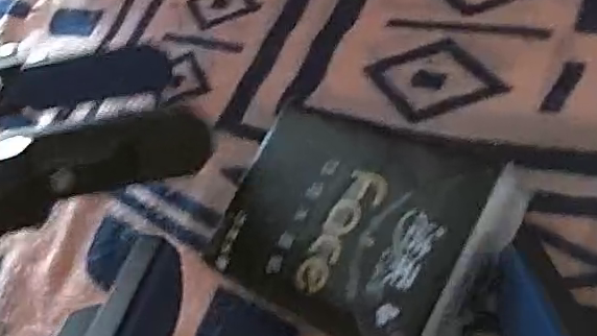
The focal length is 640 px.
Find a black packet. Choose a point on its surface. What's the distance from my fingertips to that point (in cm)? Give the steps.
Where the fingertips would meet: at (339, 264), depth ≈ 12.9 cm
Black packet: at (362, 232), depth ≈ 12.2 cm
Forward = object depth − fingertip depth = 12.2 − 12.9 = -0.7 cm
Right of the fingertips ≈ 0.4 cm
Down from the fingertips ≈ -0.9 cm
Distance = √(forward² + right² + down²) = √((-0.7)² + 0.4² + (-0.9)²) = 1.2 cm
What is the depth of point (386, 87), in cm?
16.5
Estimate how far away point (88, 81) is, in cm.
20.5
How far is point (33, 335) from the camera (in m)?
0.192
